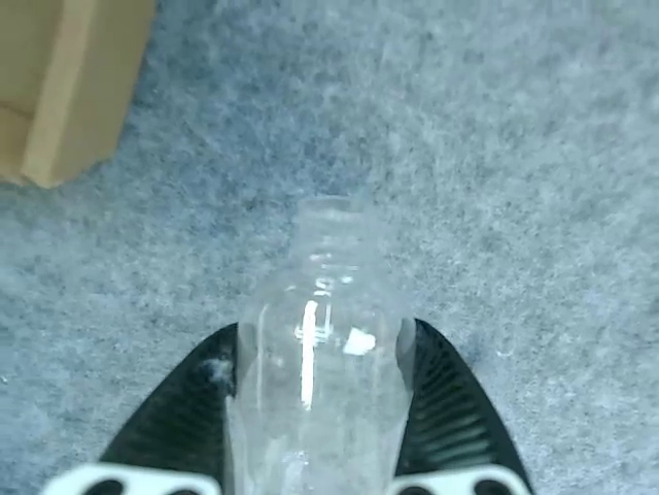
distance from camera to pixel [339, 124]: 140 millimetres
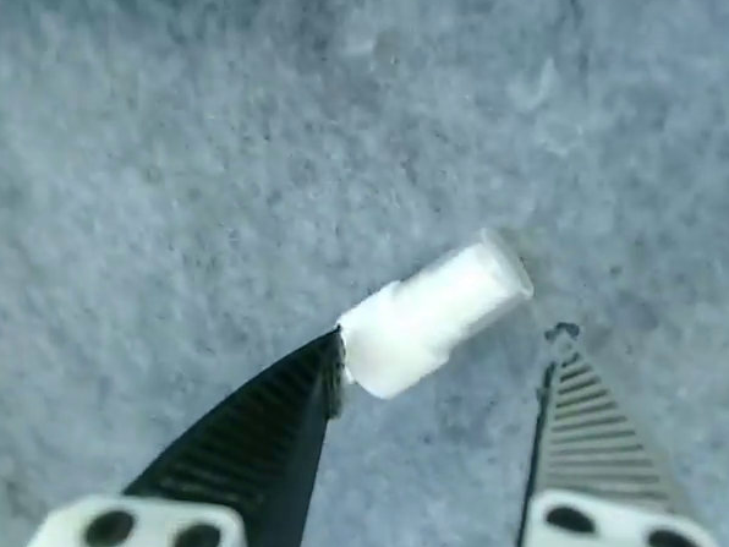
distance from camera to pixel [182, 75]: 120 millimetres
